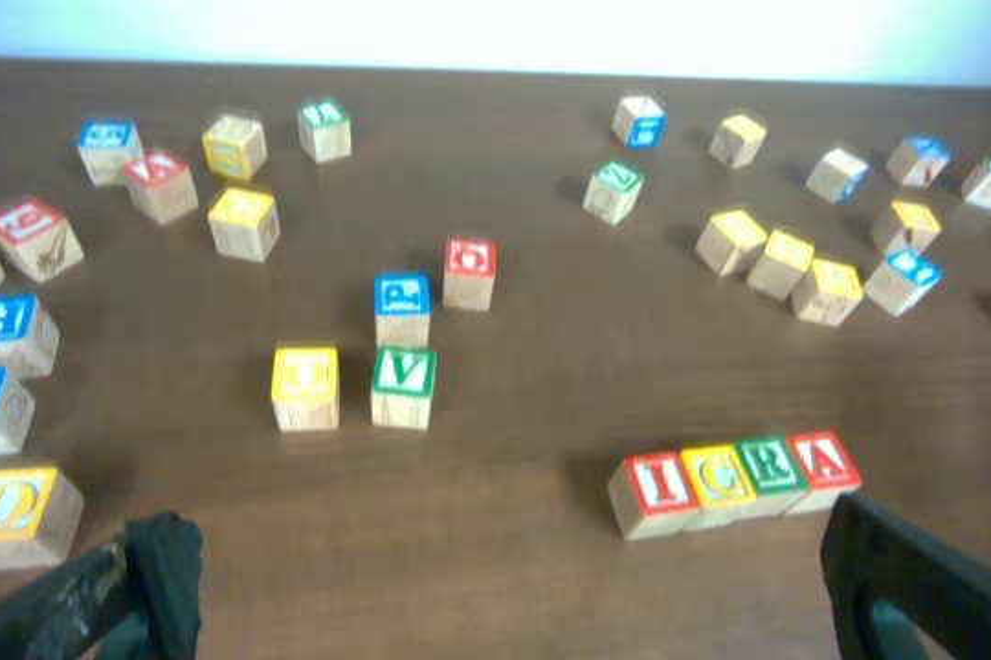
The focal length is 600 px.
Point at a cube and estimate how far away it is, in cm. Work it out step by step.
Location: (11, 530)
Edges: (14, 470), (14, 569)
Apparent size = 569 − 470 = 99 px
Physical size ≈ 4.1 cm
Depth = focal length × physical size / apparent size = 600 × 4.1 / 99 = 24.8 cm
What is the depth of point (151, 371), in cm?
32.0
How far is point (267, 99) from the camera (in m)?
0.505
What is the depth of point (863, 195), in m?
0.532
